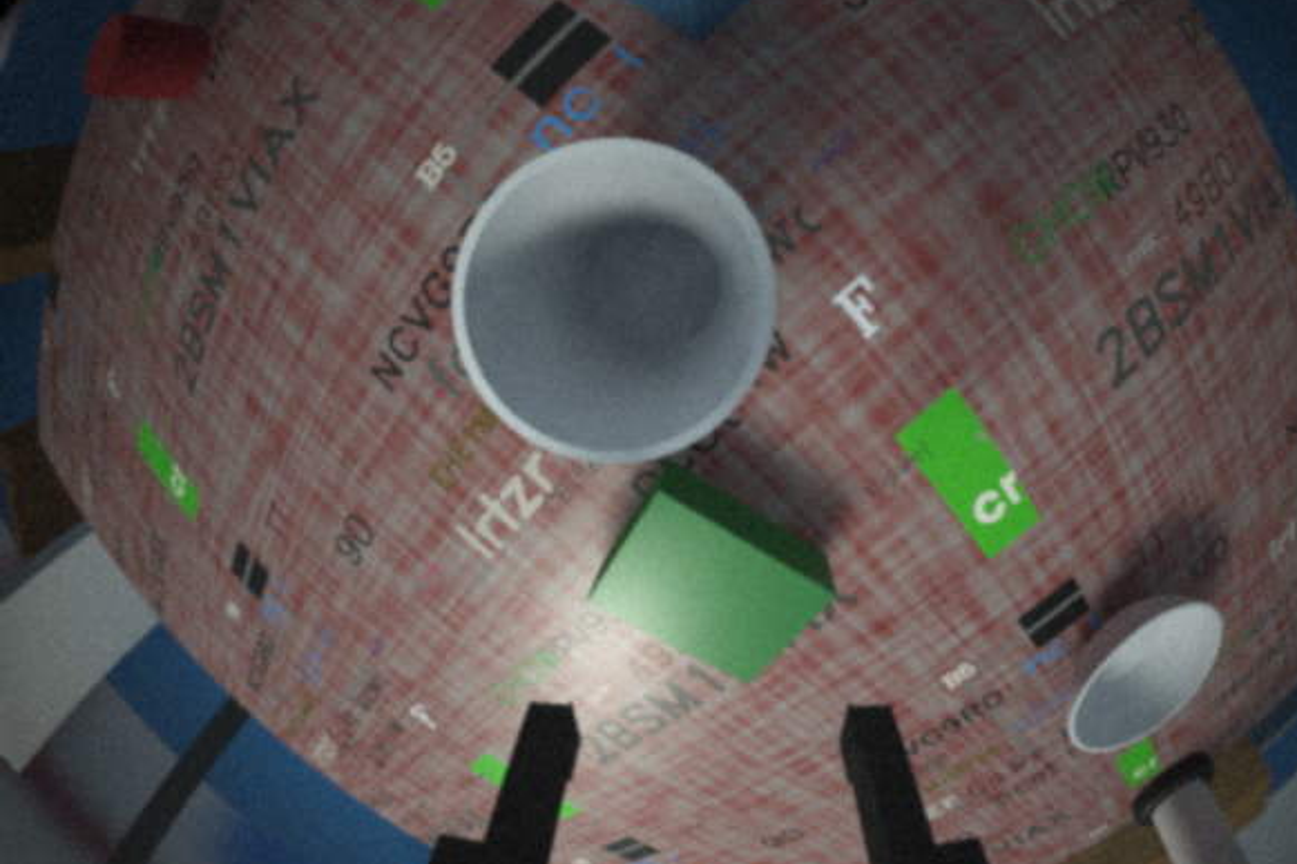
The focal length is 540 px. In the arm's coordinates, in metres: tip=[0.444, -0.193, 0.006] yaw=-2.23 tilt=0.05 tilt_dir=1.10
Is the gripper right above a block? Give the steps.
Block: at (713, 577)
Spot straight below the gripper: (718, 605)
Error right in the image: about -0.001 m
Error up in the image: about 0.013 m
Image right, in the arm's axes = (cos(yaw), sin(yaw)) = (cos(-2.23), sin(-2.23)) = (-0.612, -0.790)
Image up, in the arm's axes = (-sin(yaw), cos(yaw)) = (0.790, -0.612)
Move = error right * image right + error up * image up = -0.001 * (-0.612, -0.790) + 0.013 * (0.790, -0.612) = (0.011, -0.007) m
Target = tip + move = (0.444, -0.193) + (0.011, -0.007) = (0.455, -0.200) m
Length of the move = sqrt(0.011^2 + (-0.007)^2) = 0.013 m
Lined up (within 0.02 m)? 0.013 < 0.02, so yes
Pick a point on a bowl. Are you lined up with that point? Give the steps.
Bowl: at (1141, 670)
Spot straight below the gripper: (718, 605)
Error right in the image: about 0.258 m
Error up in the image: about -0.071 m
Image right, in the arm's axes = (cos(yaw), sin(yaw)) = (cos(-2.23), sin(-2.23)) = (-0.612, -0.790)
Image up, in the arm's axes = (-sin(yaw), cos(yaw)) = (0.790, -0.612)
Move = error right * image right + error up * image up = 0.258 * (-0.612, -0.790) + (-0.071) * (0.790, -0.612) = (-0.214, -0.160) m
Target = tip + move = (0.444, -0.193) + (-0.214, -0.160) = (0.230, -0.353) m
Length of the move = sqrt((-0.214)^2 + (-0.160)^2) = 0.267 m
Lined up (within 0.02 m)? 0.267 >= 0.02, so no
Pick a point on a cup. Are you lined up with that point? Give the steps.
Cup: at (615, 300)
Spot straight below the gripper: (718, 605)
Error right in the image: about -0.038 m
Error up in the image: about 0.108 m
Image right, in the arm's axes = (cos(yaw), sin(yaw)) = (cos(-2.23), sin(-2.23)) = (-0.612, -0.790)
Image up, in the arm's axes = (-sin(yaw), cos(yaw)) = (0.790, -0.612)
Move = error right * image right + error up * image up = -0.038 * (-0.612, -0.790) + 0.108 * (0.790, -0.612) = (0.109, -0.036) m
Target = tip + move = (0.444, -0.193) + (0.109, -0.036) = (0.553, -0.229) m
Length of the move = sqrt(0.109^2 + (-0.036)^2) = 0.115 m
Lined up (within 0.02 m)? 0.115 >= 0.02, so no
